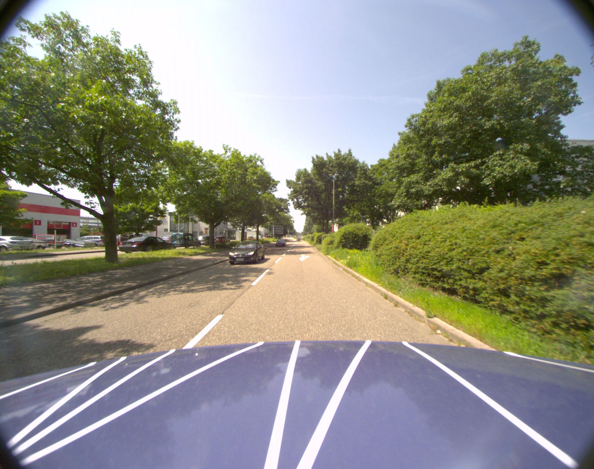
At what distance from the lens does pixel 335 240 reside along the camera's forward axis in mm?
16822

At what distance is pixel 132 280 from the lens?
7.99 m

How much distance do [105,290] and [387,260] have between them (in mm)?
8894

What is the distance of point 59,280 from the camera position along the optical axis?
729 cm

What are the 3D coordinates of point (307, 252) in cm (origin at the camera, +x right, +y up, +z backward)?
(98, -164, -2160)

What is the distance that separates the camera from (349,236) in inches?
594

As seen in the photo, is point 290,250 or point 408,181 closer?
point 408,181

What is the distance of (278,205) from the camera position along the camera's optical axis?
28.8m

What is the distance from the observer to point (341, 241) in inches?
604

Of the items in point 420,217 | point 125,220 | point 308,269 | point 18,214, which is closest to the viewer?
point 420,217

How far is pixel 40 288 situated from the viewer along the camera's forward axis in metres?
6.53

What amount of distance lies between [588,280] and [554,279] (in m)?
0.24

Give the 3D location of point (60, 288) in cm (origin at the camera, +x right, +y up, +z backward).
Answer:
(-743, -163, -653)

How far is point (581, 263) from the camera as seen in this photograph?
89.2 inches

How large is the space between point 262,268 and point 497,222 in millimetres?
9725

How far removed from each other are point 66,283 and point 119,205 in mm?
6003

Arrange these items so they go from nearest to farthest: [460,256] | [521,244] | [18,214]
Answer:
[521,244]
[460,256]
[18,214]

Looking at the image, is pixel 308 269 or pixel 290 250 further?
pixel 290 250

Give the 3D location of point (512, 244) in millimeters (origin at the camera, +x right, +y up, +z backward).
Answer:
(3459, -114, -3370)

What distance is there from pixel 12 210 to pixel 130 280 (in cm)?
1493

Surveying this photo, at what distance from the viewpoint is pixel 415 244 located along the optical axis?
5.40 metres

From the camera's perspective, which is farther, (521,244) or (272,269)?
(272,269)

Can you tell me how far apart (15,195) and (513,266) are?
24.6 meters
